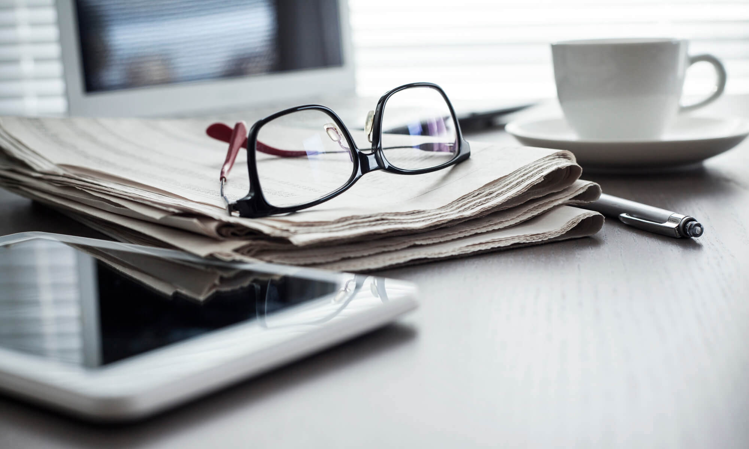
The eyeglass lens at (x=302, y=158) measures 5 centimeters across.
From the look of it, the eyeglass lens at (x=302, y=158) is 57 centimeters from the camera.
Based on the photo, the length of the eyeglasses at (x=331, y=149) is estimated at 14 centimeters.
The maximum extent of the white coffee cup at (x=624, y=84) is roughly 11 centimeters.
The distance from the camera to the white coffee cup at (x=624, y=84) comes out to 65 centimeters.
